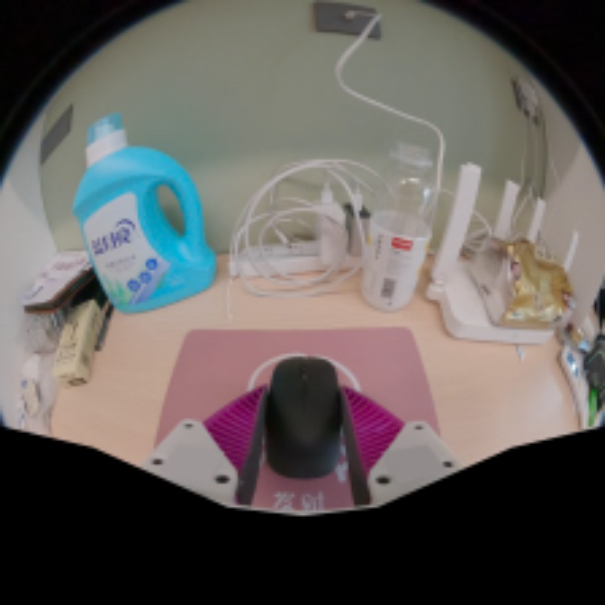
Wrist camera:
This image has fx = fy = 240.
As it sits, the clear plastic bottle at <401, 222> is 0.178 m tall.
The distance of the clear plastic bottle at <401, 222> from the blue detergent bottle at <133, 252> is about 0.291 m.
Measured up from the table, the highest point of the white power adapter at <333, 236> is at 0.102 m.
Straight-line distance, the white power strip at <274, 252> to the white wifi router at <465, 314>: 0.256 m.
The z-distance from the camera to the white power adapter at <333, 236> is 0.267 m.
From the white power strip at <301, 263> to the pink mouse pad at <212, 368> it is 0.172 m.
